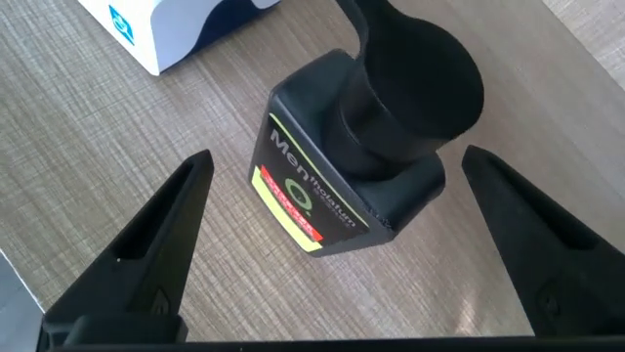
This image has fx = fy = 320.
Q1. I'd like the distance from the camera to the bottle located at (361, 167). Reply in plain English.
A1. Close to 9.3 centimeters.

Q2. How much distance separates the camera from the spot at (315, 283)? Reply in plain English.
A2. It's roughly 18.5 centimeters from the lens.

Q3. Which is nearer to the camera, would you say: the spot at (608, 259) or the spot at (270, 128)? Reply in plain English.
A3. That's the spot at (608, 259).

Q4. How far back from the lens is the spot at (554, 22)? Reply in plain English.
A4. About 26.4 centimeters from the camera.

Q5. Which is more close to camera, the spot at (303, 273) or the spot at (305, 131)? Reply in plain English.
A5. the spot at (305, 131)

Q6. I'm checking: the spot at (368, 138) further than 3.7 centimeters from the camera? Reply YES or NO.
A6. YES.

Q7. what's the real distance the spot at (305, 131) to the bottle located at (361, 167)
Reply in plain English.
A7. 2.1 centimeters

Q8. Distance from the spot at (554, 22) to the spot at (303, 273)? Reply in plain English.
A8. They're about 28.7 centimeters apart.

